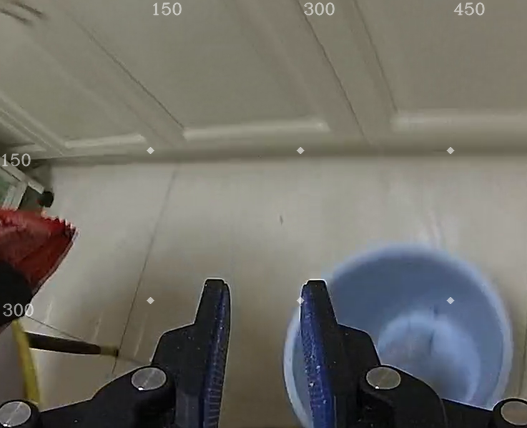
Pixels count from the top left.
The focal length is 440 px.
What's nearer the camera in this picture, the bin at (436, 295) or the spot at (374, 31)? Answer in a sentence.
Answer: The spot at (374, 31) is closer.
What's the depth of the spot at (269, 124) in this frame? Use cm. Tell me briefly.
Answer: Depth: 76.9 cm.
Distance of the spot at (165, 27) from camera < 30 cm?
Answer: no
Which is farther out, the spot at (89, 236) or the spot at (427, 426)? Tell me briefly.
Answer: Farther: the spot at (89, 236)
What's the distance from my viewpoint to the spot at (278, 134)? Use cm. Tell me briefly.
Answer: 78.0 cm.
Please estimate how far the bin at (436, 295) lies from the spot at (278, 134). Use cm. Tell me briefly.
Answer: About 39.1 cm apart.
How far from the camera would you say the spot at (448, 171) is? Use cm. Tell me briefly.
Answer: Looks like 73.4 cm.
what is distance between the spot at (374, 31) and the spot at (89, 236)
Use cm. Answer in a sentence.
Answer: That's roughly 88.8 cm.
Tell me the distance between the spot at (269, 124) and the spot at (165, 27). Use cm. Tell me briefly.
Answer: Somewhere around 26.6 cm.
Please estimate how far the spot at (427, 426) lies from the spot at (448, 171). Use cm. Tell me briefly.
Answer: Roughly 74.2 cm.
